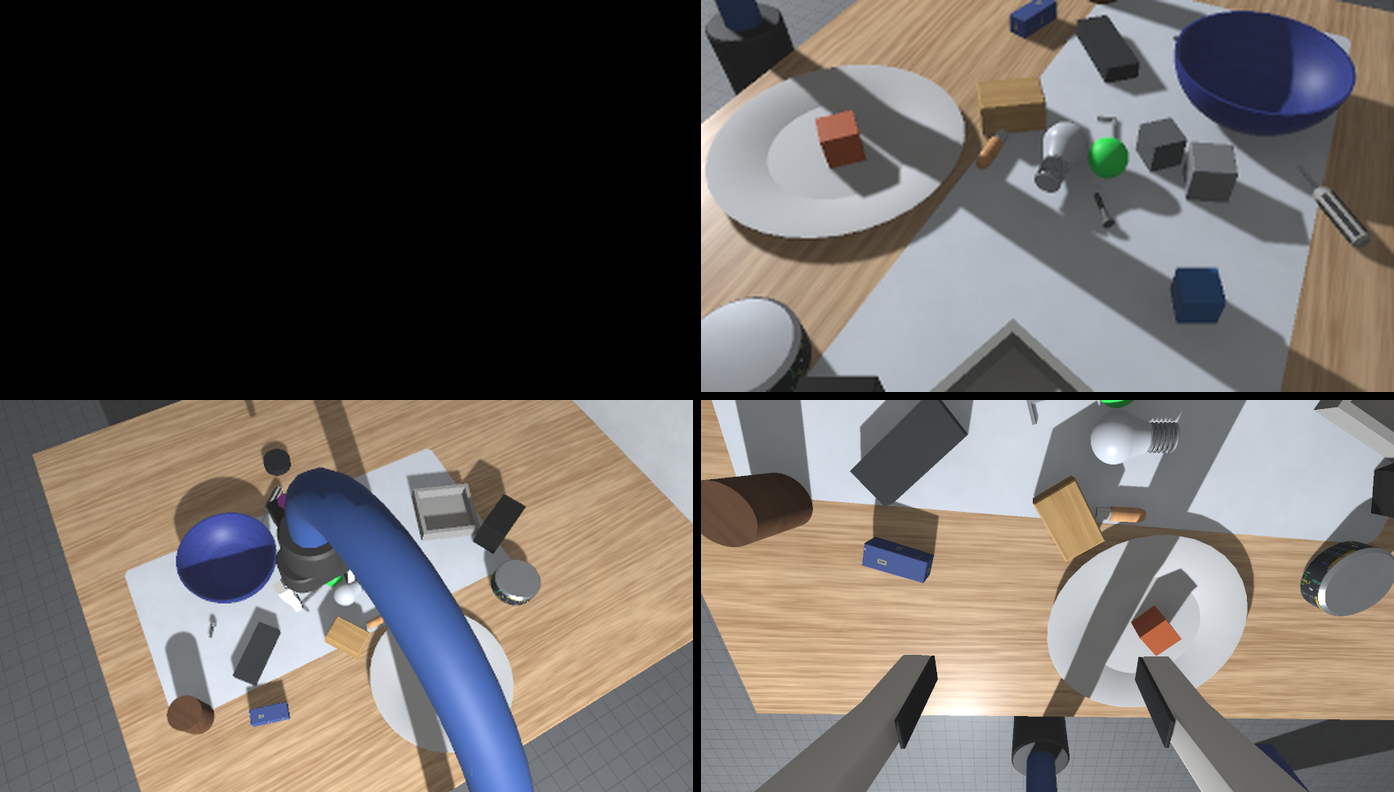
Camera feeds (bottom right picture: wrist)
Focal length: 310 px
* **approach-axis distance from the jaw tips to the cube at (1155,632) (mm):** 230
* **jaw tip to the plate distance (mm):** 295
* **the plug left-right offset from the gripper axis (mm; count right as positive):** 85
* **fingertip plane to the plug (mm):** 247
